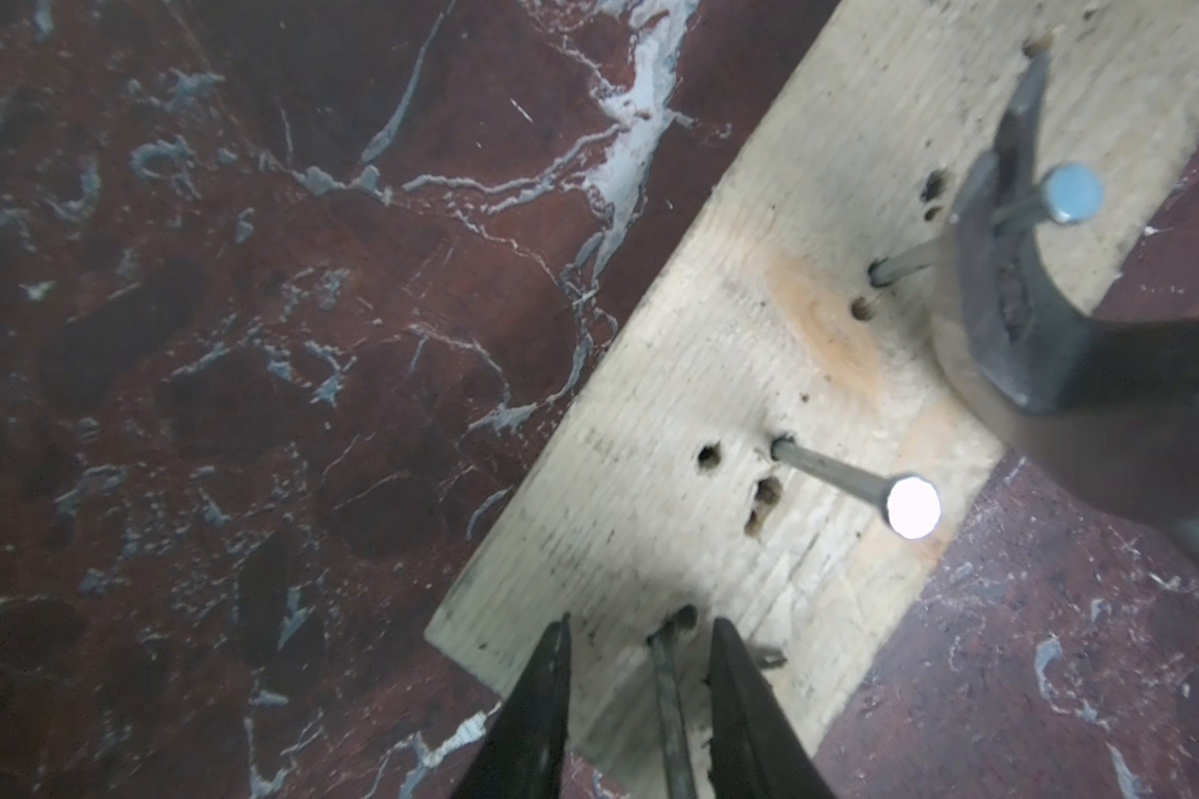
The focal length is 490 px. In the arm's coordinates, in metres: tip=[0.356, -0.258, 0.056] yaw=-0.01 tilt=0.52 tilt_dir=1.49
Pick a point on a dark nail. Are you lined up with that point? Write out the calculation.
Dark nail: pixel (671, 689)
Spot straight below the gripper: (638, 630)
Error right in the picture ≈ 0.005 m
Error up in the picture ≈ -0.004 m
Picture right, in the arm's axes = (cos(yaw), sin(yaw)) = (cos(-0.01), sin(-0.01)) = (1.000, -0.010)
Picture up, in the arm's axes = (-sin(yaw), cos(yaw)) = (0.010, 1.000)
Move = error right × picture right + error up × picture up = 0.005 × (1.000, -0.010) + (-0.004) × (0.010, 1.000) = (0.005, -0.004) m
Goal = tip + move = (0.356, -0.258) + (0.005, -0.004) = (0.361, -0.262) m
Distance to move = √(0.005² + (-0.004)²) = 0.006 m
Lined up (within 0.02 m)? 0.006 < 0.02, so yes
